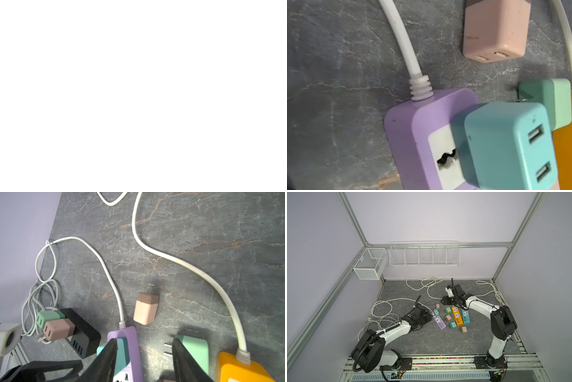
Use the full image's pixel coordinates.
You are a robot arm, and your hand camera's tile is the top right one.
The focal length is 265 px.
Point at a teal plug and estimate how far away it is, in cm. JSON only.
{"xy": [506, 151], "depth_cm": 11.9}
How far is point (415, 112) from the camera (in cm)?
13.5
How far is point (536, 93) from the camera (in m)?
0.217
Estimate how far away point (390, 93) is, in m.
0.159
